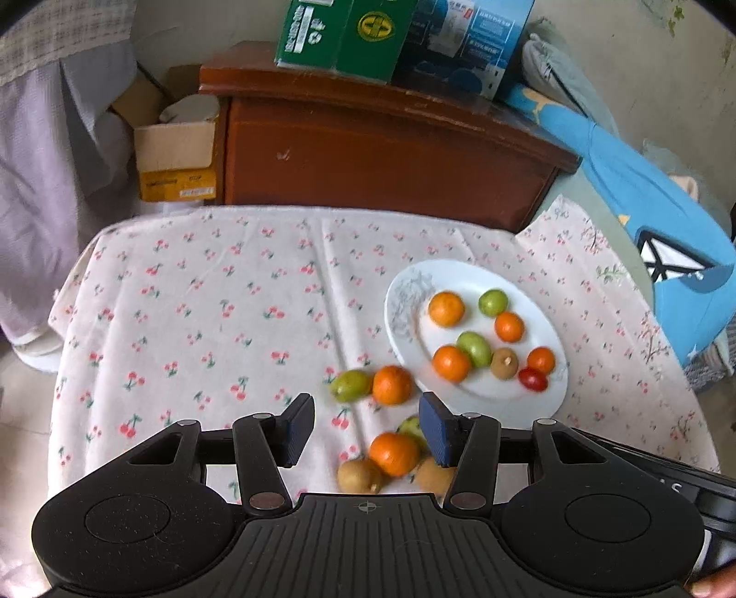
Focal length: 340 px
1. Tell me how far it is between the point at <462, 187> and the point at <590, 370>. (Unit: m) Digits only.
0.29
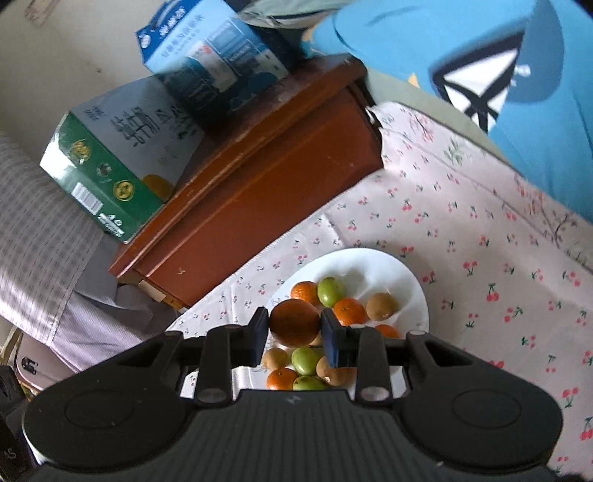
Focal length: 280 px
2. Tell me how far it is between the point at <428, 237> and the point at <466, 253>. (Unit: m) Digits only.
0.05
